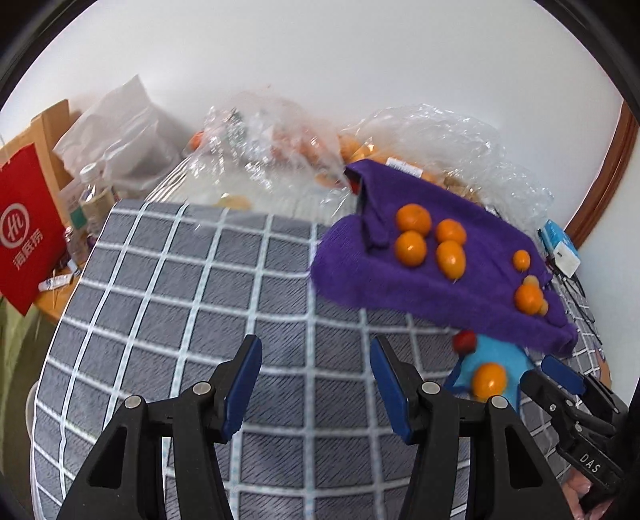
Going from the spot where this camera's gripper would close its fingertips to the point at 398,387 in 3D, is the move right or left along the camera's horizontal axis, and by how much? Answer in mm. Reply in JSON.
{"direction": "right", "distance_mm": 29}

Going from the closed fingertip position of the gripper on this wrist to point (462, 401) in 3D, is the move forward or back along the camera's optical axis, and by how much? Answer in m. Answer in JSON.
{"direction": "back", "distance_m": 0.061}

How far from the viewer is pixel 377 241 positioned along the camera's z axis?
0.723ft

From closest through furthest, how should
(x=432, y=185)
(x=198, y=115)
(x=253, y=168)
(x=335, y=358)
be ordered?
1. (x=335, y=358)
2. (x=253, y=168)
3. (x=432, y=185)
4. (x=198, y=115)

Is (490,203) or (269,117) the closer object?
(269,117)

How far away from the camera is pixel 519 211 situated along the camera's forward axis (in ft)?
1.192

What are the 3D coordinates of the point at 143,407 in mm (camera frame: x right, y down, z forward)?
(-56, 42, 57)

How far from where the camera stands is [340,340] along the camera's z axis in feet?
0.553

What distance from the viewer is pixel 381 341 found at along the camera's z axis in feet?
0.345

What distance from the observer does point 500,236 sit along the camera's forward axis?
1.023 ft

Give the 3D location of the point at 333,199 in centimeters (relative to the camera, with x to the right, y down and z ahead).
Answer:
(1.9, -8.2, 25.2)

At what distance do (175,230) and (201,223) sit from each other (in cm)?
2.4

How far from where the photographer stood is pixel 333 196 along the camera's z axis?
0.252 metres

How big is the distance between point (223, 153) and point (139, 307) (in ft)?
0.581

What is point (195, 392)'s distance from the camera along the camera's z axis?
0.070 m

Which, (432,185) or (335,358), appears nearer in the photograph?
(335,358)

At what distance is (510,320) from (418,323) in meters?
0.099

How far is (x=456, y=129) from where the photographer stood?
0.945 feet

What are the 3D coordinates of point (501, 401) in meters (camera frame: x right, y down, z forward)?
(0.064, 0.043, 0.059)

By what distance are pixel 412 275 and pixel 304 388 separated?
0.357 feet

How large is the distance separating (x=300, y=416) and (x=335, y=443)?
27 mm

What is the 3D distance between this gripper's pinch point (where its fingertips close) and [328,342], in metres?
0.038

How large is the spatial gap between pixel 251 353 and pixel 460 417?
0.085 meters

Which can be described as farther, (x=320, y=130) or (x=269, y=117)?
(x=320, y=130)

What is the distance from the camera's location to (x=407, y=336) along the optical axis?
183 millimetres

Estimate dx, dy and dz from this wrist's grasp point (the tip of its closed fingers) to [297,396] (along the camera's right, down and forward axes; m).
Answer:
(-0.011, 0.038, 0.008)

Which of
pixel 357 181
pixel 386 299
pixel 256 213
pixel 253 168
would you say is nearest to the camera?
pixel 386 299
